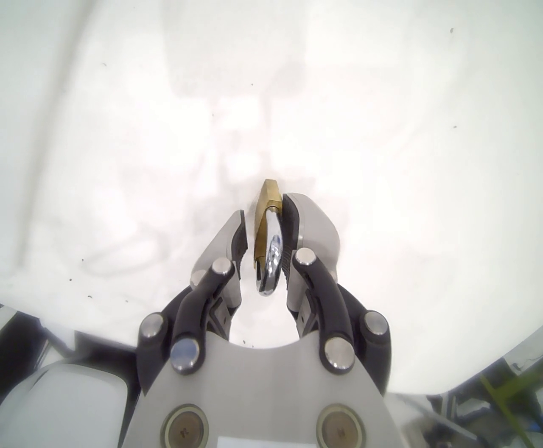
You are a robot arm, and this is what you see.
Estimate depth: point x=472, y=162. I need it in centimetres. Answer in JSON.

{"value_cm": 12.5}

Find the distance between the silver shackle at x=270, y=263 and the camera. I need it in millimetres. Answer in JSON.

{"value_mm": 75}

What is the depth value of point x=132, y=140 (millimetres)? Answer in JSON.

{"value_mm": 109}

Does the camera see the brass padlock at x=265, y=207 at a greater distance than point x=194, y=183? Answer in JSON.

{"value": false}

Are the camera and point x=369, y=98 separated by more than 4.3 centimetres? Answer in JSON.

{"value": true}

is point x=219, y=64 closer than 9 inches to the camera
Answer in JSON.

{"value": true}

